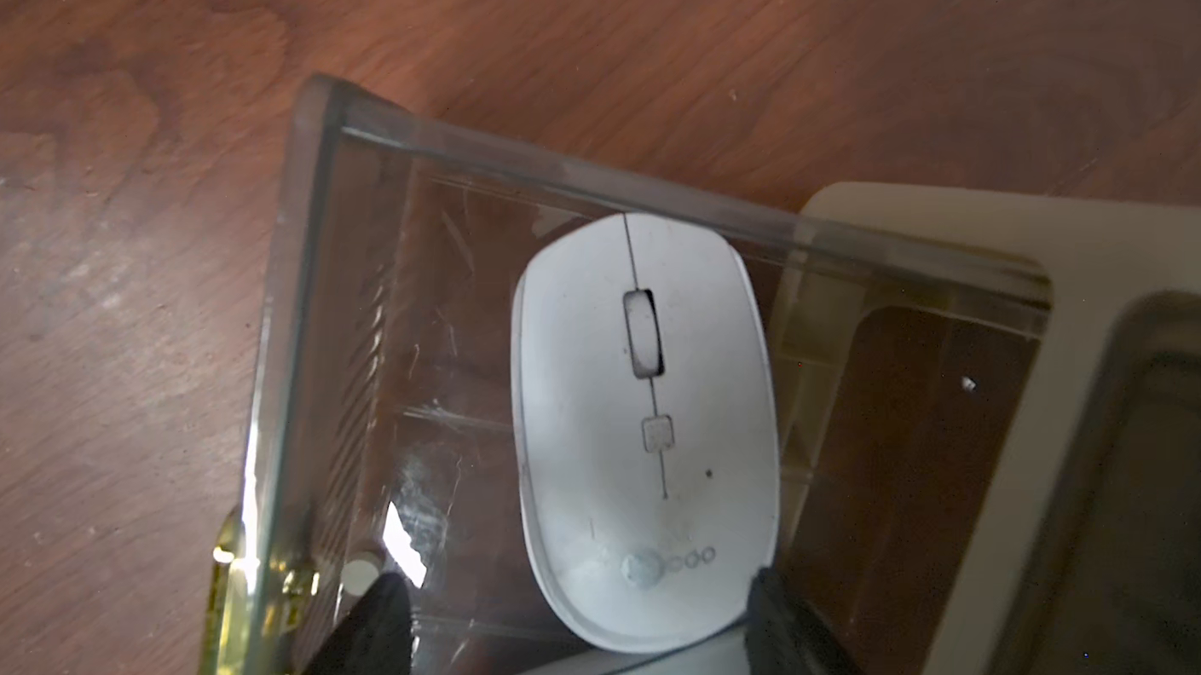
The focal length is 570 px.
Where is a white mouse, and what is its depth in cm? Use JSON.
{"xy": [648, 451], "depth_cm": 10.8}
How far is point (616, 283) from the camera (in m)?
0.106
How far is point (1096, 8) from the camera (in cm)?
16.8
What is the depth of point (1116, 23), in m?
0.170
